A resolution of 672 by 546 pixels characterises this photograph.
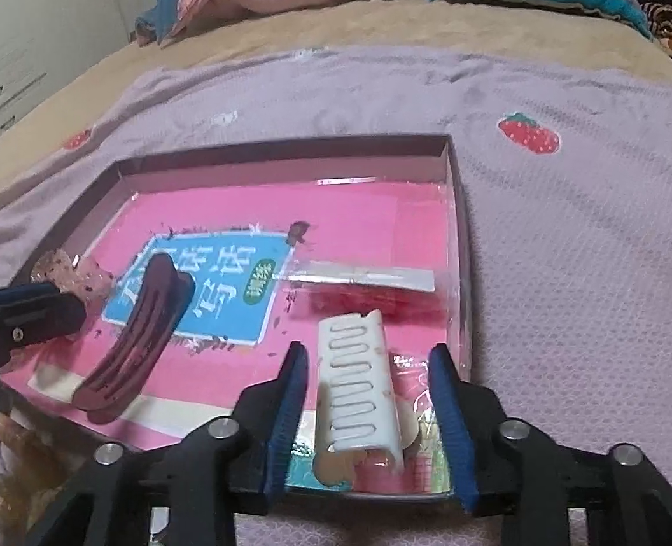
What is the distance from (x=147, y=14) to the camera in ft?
3.828

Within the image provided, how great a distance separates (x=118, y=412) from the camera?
175 millimetres

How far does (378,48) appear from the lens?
501 millimetres

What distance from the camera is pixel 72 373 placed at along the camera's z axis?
0.201m

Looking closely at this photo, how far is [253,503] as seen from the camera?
6.8 cm

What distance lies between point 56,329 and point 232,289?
108 mm

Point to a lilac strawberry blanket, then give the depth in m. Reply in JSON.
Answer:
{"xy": [626, 254], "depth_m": 0.185}

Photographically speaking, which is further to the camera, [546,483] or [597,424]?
[597,424]

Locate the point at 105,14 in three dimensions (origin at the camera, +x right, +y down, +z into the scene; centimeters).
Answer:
(-167.1, -176.0, 193.1)

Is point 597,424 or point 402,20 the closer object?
point 597,424

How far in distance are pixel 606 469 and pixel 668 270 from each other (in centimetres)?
18.1

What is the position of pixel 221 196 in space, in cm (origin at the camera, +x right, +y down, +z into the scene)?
(-9.3, -6.1, 30.4)

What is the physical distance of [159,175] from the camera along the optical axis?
321mm

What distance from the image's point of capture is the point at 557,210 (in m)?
0.220

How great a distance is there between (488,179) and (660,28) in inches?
53.44

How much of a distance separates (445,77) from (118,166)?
36.4cm

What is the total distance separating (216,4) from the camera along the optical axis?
3.257 ft

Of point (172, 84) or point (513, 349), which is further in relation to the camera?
point (172, 84)
